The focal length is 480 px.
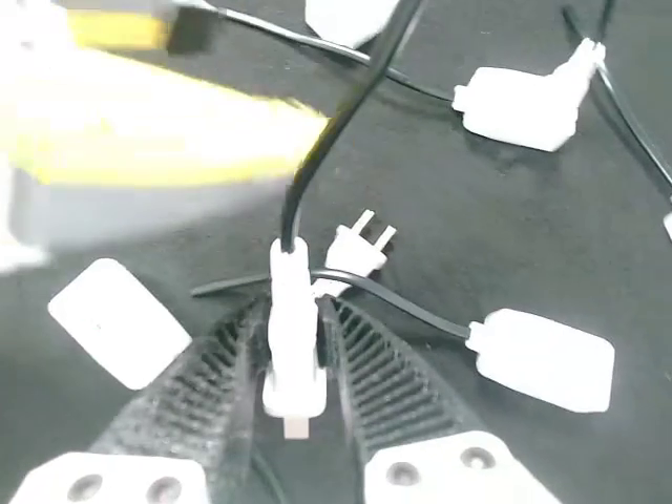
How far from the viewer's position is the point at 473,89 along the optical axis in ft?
0.782

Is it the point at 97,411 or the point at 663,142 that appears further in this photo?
the point at 663,142

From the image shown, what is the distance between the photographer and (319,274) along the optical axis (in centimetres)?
19.9

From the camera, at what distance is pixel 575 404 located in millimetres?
189

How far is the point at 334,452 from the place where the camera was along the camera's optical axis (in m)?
0.192

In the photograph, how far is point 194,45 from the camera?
12.7 cm

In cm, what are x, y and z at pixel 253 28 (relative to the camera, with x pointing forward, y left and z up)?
(25.7, 4.1, 11.6)

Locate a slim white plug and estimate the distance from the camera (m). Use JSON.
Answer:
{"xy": [291, 352], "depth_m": 0.114}

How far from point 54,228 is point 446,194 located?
182 millimetres

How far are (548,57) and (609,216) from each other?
97 millimetres

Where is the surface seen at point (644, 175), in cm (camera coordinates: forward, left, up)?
(24.5, -16.1, 3.5)

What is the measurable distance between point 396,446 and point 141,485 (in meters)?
0.040

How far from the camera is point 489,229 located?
0.228 meters

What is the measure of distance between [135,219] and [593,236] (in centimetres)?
21.6

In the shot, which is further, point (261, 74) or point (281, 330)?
point (261, 74)

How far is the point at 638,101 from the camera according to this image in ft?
0.856

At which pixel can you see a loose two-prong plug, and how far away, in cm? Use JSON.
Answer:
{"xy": [357, 245], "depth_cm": 20.8}

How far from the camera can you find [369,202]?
22.9 centimetres

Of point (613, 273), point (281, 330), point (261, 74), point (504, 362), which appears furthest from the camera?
point (261, 74)
